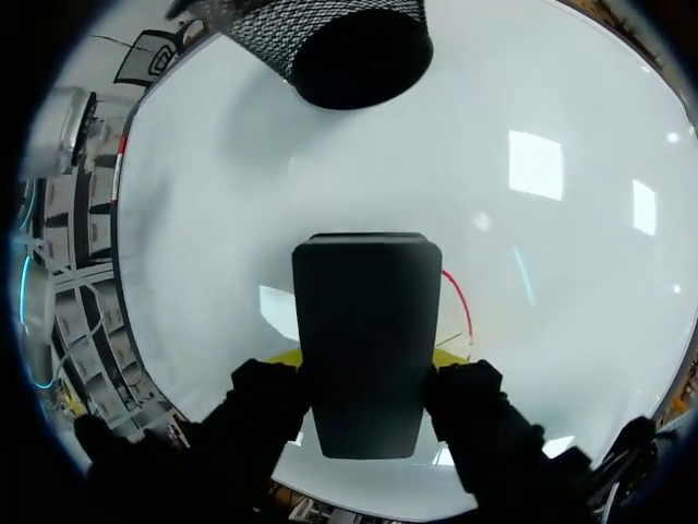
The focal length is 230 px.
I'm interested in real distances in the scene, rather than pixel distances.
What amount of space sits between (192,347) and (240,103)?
229 mm

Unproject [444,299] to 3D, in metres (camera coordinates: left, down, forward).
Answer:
(-0.038, 0.017, 0.100)

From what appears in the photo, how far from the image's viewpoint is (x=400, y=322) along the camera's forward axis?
78mm

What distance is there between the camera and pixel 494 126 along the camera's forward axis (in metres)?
0.080

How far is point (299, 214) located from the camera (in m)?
0.115

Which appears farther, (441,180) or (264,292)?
(264,292)

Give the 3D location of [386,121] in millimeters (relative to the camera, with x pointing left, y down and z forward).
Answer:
(-11, -67, 94)

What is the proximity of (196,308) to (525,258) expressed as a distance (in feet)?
0.773

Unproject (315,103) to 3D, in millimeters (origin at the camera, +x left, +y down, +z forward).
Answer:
(25, -85, 100)

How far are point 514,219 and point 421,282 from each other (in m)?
0.055

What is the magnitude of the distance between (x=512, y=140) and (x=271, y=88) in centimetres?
14.3

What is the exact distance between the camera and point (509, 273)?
89mm

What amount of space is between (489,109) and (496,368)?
0.130 metres

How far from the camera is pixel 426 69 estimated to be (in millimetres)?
82

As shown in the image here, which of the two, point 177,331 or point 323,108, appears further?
point 177,331

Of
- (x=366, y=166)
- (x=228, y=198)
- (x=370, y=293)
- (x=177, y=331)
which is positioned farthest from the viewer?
(x=177, y=331)

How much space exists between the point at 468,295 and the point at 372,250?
0.054 metres

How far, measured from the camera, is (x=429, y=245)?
73 mm

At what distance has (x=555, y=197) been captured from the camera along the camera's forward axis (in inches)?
2.99

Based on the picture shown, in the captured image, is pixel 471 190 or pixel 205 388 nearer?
pixel 471 190

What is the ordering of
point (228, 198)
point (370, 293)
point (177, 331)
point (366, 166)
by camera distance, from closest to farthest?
point (370, 293) < point (366, 166) < point (228, 198) < point (177, 331)

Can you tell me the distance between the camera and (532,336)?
89 millimetres

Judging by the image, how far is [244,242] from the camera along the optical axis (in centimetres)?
13.0
